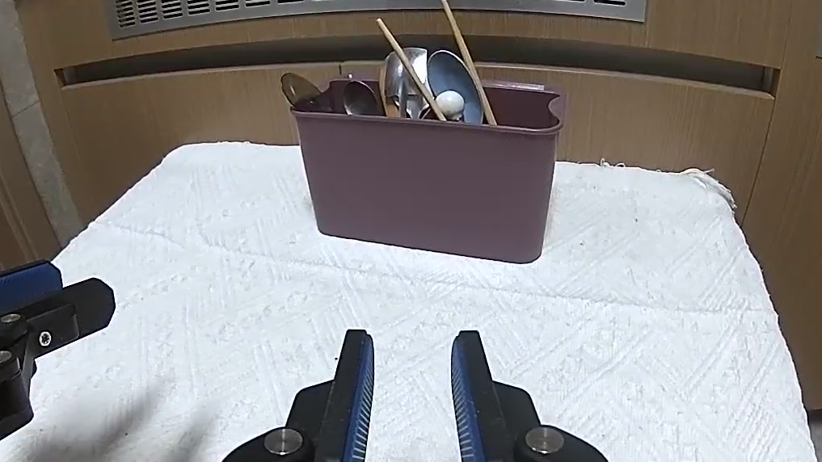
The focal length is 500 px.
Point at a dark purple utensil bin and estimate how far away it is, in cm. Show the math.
Position in the image: (461, 189)
Opposite edges: (300, 148), (551, 178)
Size in pixels = √((551 - 300)² + (178 - 148)²) = 253 px
Physical size ≈ 17.9 cm
Depth = focal length × physical size / size in pixels = 500 × 17.9 / 253 = 35.4 cm
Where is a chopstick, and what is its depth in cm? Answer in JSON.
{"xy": [465, 54], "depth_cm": 36.2}
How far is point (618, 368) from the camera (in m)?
0.263
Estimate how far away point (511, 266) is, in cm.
35.1
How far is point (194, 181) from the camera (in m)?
0.487
